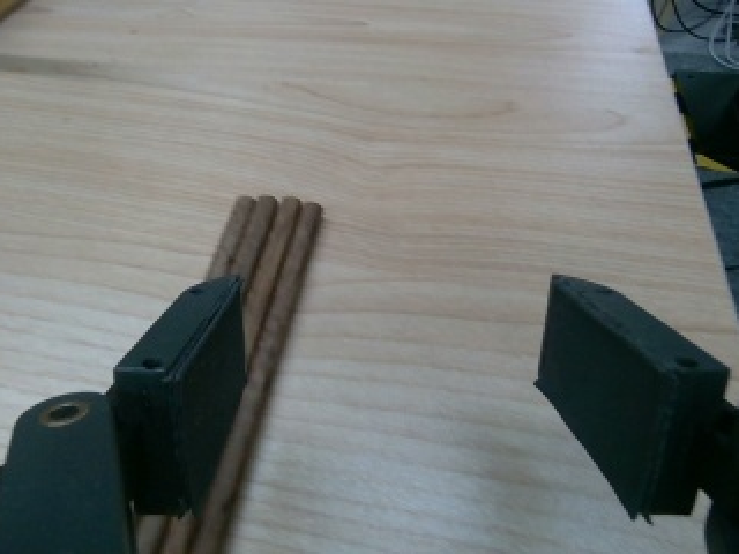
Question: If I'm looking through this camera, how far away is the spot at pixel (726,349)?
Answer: Depth: 14 cm.

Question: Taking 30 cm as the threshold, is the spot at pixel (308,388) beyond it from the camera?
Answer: No.

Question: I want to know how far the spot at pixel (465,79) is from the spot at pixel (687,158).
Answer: Approximately 9 cm.

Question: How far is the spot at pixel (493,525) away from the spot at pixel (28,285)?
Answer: Somewhere around 15 cm.

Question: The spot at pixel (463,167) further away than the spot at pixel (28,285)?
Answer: Yes.

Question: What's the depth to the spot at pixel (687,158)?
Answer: About 19 cm.

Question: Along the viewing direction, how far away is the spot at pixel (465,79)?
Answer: It's 22 cm away.

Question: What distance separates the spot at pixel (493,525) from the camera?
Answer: 11 cm from the camera.

